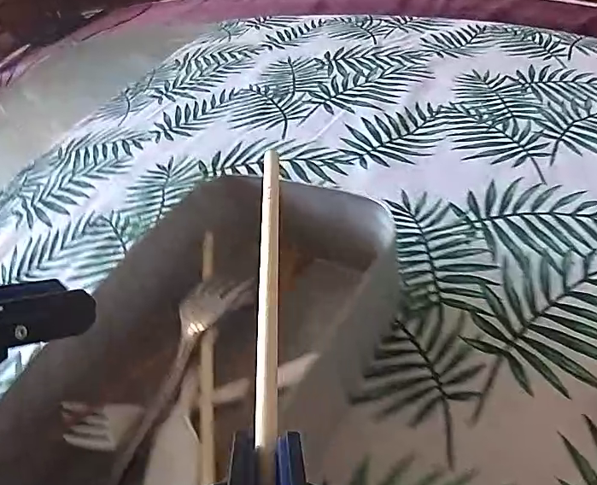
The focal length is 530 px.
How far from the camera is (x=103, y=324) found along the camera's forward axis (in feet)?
0.811

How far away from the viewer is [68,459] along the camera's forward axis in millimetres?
213

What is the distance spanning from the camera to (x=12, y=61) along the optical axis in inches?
55.47

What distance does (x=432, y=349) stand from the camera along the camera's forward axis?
9.65 inches

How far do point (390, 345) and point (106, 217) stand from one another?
0.827 feet

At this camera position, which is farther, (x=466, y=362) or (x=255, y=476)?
(x=466, y=362)

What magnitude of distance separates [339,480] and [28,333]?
13.8cm

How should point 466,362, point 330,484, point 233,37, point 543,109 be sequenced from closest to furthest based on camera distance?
point 330,484, point 466,362, point 543,109, point 233,37

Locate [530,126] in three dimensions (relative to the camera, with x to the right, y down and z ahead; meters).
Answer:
(0.181, -0.095, 0.378)

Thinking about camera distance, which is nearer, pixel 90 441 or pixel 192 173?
pixel 90 441

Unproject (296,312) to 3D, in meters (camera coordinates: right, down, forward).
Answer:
(-0.001, 0.037, 0.276)

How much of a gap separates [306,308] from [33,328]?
0.145 m

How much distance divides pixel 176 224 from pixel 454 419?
0.175 meters

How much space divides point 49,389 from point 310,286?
147 mm

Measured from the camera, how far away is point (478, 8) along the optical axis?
0.936 m

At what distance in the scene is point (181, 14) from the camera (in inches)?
51.88

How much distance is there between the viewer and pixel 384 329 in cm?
25.2

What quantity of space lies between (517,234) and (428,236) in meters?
0.054

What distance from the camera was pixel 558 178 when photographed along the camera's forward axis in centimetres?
32.6

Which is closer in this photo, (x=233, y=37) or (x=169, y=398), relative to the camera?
(x=169, y=398)

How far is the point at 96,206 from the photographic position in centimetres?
41.2

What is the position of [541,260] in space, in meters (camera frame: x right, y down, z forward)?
(0.135, 0.006, 0.271)

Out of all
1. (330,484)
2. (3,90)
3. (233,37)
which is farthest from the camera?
(3,90)
